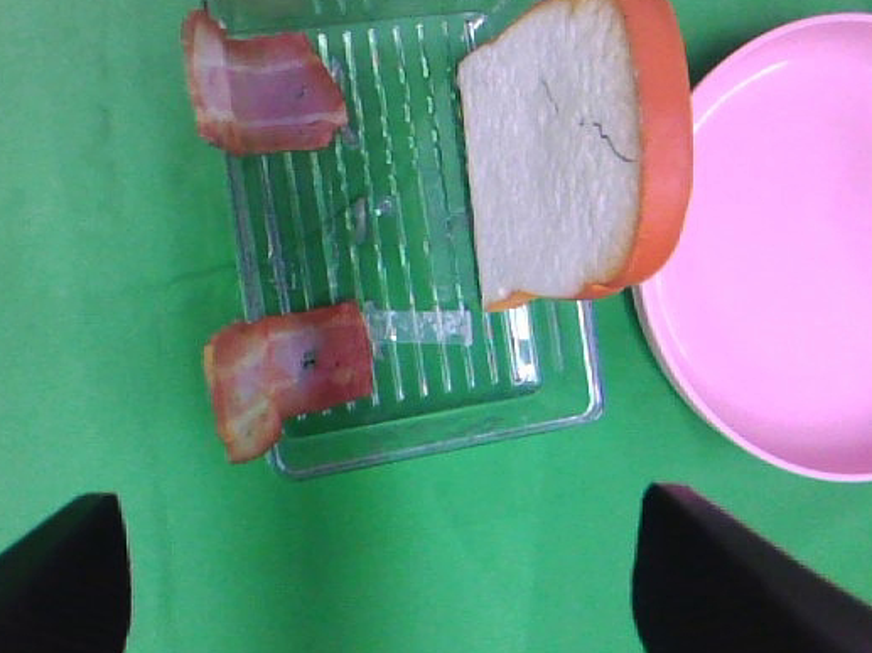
lateral and vertical end effector move to the bacon near <265, 91> = 4.4cm left, then 4.1cm up.
end effector lateral offset to the pink plate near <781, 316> = 19.3cm right.
the bacon near <265, 91> camera depth = 34.8cm.
forward distance from the fingertips along the approach axis to the pink plate = 26.7cm.
